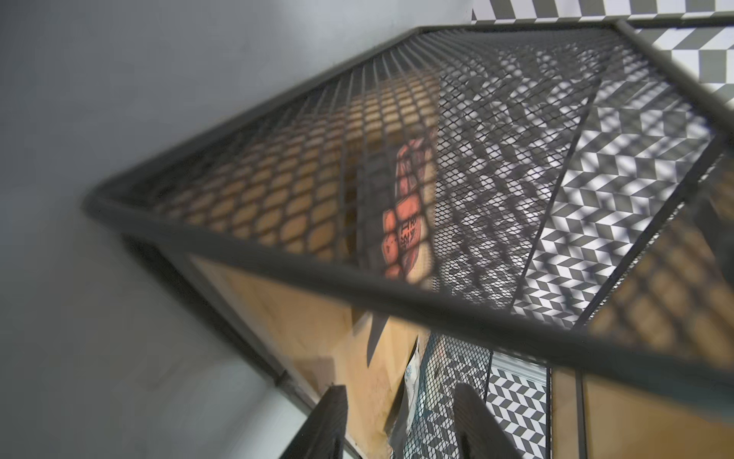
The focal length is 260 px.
| farther item, the spot at column 503, row 181 vs the spot at column 636, row 131 | spot at column 636, row 131 |
| shallower of the spot at column 465, row 391 and the spot at column 96, row 168 | spot at column 96, row 168 |
| lens-to-spot at column 648, row 136 distance (cm) | 9.1 |
| the spot at column 173, row 147 distance from lens (cm) | 5.0 |
| straight-line distance the spot at column 465, row 391 to the spot at column 173, row 147 (cm) | 10.0 |
| est. distance the spot at column 96, row 168 to the spot at column 636, row 131 (cm) | 14.8 |
